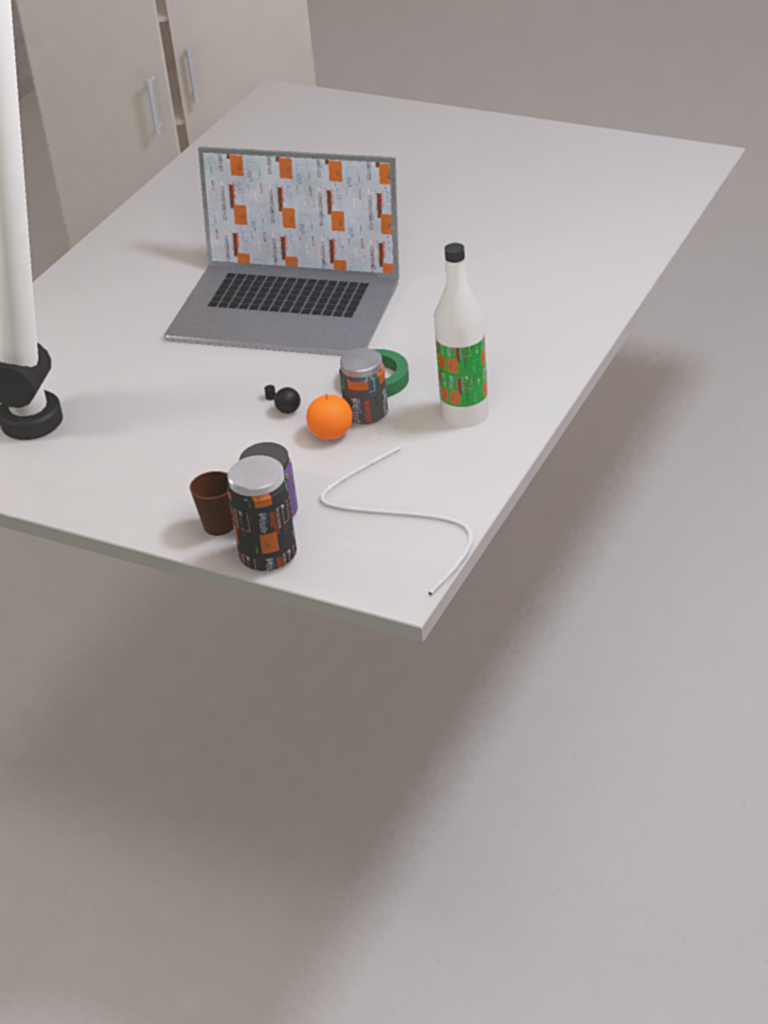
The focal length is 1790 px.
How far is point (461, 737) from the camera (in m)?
3.25
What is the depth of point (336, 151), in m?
3.56
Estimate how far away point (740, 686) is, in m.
3.30
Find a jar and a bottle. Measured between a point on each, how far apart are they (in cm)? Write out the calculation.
Jar: at (261, 513), depth ≈ 248.9 cm
Bottle: at (460, 347), depth ≈ 270.2 cm
Gap across the image ≈ 38.0 cm
Depth gap = 270.2 − 248.9 = 21.3 cm
Straight-line distance = √(gap across the image² + depth gap²) = √(38.0² + 21.3²) = 43.6 cm
